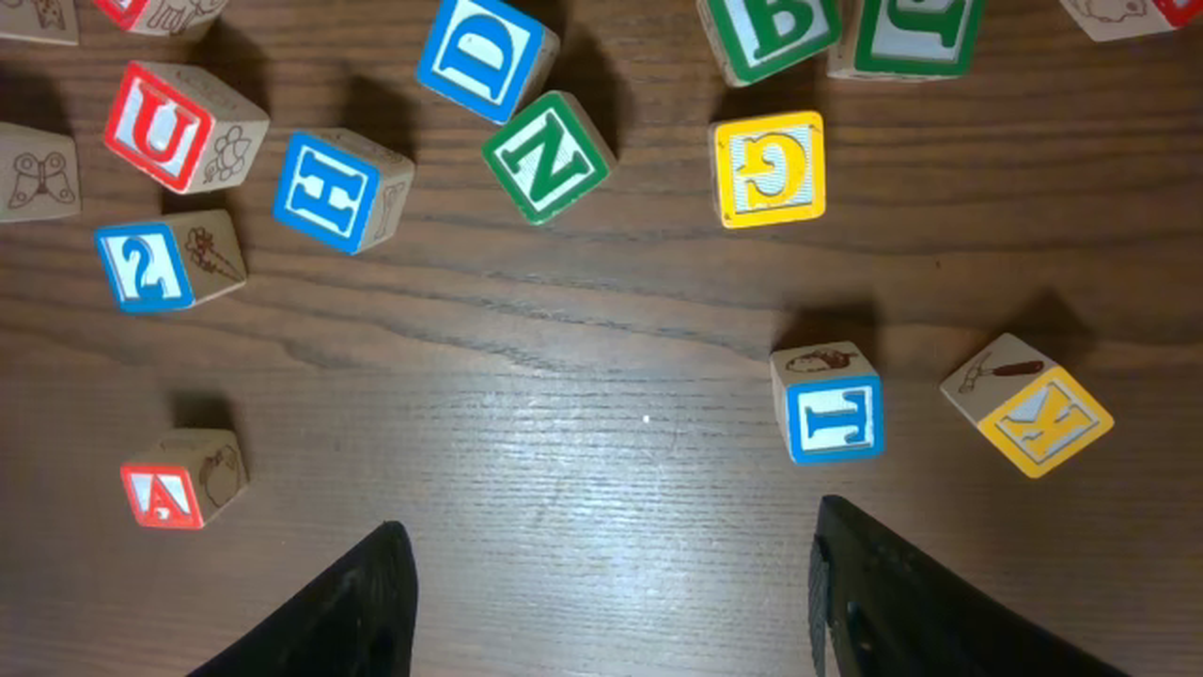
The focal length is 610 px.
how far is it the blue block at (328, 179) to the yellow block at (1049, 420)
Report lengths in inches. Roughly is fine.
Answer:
Roughly 9 in.
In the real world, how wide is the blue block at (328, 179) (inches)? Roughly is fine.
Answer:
Approximately 1 in.
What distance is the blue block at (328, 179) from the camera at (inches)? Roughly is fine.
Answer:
Estimated at 7 in.
